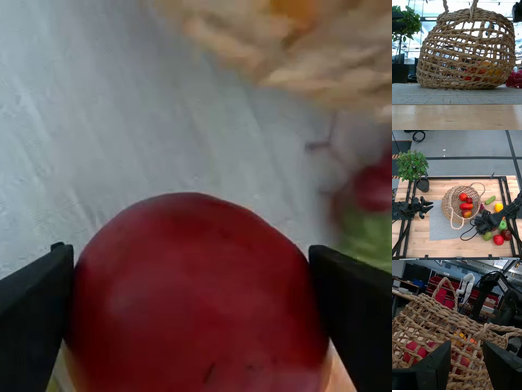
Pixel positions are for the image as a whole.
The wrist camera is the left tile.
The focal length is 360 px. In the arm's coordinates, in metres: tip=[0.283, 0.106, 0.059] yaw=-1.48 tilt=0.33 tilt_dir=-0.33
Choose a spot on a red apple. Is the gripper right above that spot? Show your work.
Red apple: at (193, 284)
Going straight down, the gripper lands at: (197, 258)
Offset right in the image ≈ -0.007 m
Offset up in the image ≈ 0.000 m
Image right, in the arm's axes = (cos(yaw), sin(yaw)) = (cos(-1.48), sin(-1.48)) = (0.091, -0.996)
Image up, in the arm's axes = (-sin(yaw), cos(yaw)) = (0.996, 0.091)
Move = offset right * image right + offset up * image up = -0.007 * (0.091, -0.996) + 0.000 * (0.996, 0.091) = (-0.001, 0.007) m
New position = tip + move = (0.283, 0.106) + (-0.001, 0.007) = (0.282, 0.113) m
Distance to move = sqrt((-0.001)^2 + 0.007^2) = 0.007 m
Lined up (within 0.02 m)? 0.007 < 0.02, so yes
